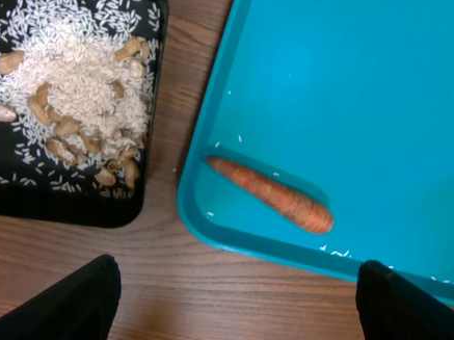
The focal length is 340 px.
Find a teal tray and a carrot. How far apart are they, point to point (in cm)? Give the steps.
Teal tray: at (390, 88), depth ≈ 29.5 cm
Carrot: at (306, 213), depth ≈ 28.7 cm
Offset across the image ≈ 13.1 cm
Depth offset = 29.5 - 28.7 = 0.8 cm
Straight-line distance = √(offset across the image² + depth offset²) = √(13.1² + 0.8²) = 13.1 cm
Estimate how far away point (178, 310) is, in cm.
32.3
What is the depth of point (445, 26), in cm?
28.8
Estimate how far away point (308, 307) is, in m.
0.338
